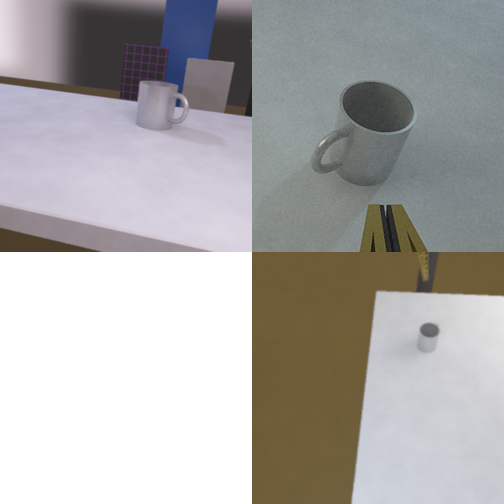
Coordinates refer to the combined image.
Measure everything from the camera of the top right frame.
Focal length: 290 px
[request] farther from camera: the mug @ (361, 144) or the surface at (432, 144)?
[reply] the surface at (432, 144)
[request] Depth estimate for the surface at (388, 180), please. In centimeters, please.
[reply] ~32.7 cm
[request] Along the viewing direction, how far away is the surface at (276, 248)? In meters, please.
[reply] ~0.249 m
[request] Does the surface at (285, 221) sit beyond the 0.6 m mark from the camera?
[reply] no
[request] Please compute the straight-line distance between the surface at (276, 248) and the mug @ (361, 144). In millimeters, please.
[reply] ~120 mm
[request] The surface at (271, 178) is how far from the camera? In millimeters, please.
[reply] ~294 mm
